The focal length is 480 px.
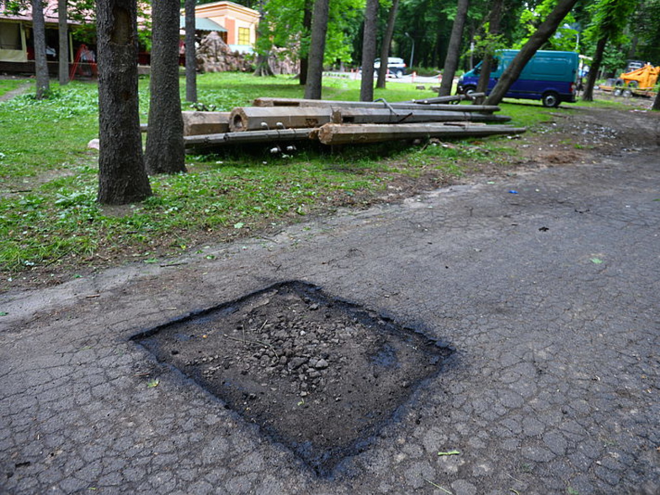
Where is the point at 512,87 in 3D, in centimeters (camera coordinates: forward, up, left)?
(2398, 794, -903)

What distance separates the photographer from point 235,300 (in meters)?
4.10

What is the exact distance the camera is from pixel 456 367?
3.25m

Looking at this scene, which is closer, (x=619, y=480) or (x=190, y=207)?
(x=619, y=480)

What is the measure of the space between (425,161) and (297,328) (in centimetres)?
695

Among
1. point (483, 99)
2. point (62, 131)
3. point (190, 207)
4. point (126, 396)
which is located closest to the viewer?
point (126, 396)

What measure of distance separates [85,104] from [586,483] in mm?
18870

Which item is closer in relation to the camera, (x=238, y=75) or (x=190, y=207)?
(x=190, y=207)

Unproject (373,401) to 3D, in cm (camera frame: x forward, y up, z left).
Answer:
(292, -93, -26)

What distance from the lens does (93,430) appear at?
2656 mm

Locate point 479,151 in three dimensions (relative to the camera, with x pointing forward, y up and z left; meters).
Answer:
(11.09, 2.21, -3.42)

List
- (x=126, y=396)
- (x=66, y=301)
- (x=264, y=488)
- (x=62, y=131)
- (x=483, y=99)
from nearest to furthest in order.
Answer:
(x=264, y=488) → (x=126, y=396) → (x=66, y=301) → (x=62, y=131) → (x=483, y=99)

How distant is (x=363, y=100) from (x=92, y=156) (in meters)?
8.63

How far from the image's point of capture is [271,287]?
14.3ft

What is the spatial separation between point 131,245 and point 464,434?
3931 millimetres

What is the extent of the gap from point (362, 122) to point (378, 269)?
578 centimetres

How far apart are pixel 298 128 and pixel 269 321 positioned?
6.40 metres

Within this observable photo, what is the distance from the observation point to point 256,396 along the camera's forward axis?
2.94 m

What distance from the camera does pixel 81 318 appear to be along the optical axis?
381cm

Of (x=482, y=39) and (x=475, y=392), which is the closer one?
(x=475, y=392)

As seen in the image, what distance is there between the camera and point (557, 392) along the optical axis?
3.04 metres

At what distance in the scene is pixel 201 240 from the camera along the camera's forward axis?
5469 mm

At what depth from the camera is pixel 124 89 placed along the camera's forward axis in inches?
225
